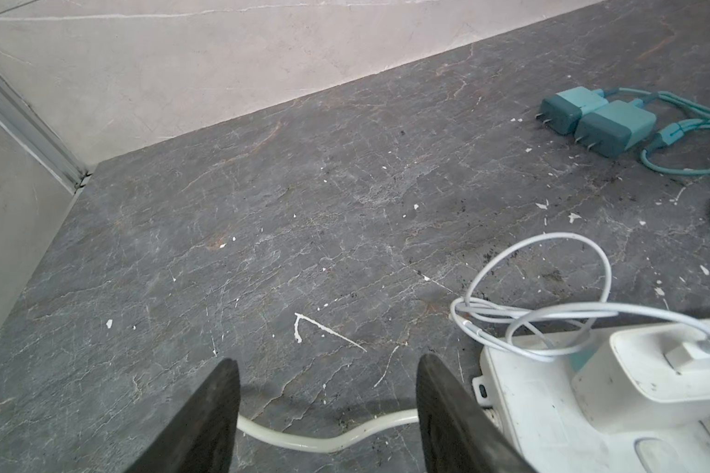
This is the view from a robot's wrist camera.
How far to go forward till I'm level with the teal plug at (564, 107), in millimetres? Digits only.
268
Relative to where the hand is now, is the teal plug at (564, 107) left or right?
right
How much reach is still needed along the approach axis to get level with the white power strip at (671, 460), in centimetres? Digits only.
1.6
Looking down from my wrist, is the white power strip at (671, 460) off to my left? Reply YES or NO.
NO
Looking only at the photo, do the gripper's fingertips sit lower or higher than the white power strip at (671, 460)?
higher
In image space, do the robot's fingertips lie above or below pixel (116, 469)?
above
